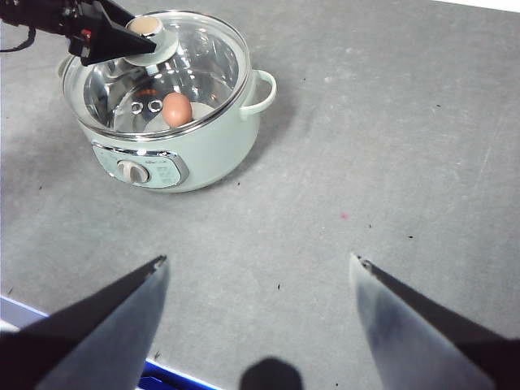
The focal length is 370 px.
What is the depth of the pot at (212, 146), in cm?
48.2
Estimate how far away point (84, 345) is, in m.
0.077
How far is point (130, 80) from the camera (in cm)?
53.7
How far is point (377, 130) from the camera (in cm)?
56.9
